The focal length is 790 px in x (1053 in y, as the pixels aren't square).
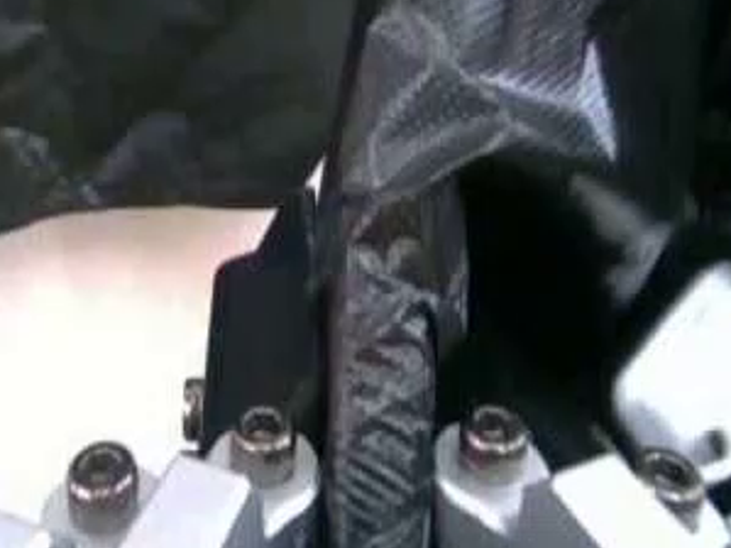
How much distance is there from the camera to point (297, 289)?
115mm

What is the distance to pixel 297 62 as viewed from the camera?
396 millimetres

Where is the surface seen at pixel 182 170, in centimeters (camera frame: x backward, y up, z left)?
(-39.2, 3.9, 9.4)

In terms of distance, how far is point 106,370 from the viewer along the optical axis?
1.447 feet

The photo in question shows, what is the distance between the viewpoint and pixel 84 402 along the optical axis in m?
0.440

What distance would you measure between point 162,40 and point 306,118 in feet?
0.275

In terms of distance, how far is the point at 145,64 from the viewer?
361 millimetres

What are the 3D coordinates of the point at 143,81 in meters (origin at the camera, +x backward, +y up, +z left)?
(-0.364, 0.068, 0.106)

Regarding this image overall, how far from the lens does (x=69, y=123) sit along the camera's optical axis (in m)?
0.353

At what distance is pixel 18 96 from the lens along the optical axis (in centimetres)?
33.3

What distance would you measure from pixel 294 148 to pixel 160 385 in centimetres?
14.1

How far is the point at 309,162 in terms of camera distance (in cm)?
42.1

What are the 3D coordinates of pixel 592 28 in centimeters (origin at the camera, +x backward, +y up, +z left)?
(-12.0, 2.7, -3.2)

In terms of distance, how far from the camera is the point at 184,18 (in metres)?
0.362

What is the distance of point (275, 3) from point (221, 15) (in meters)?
0.027

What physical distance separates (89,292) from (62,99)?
0.100 meters
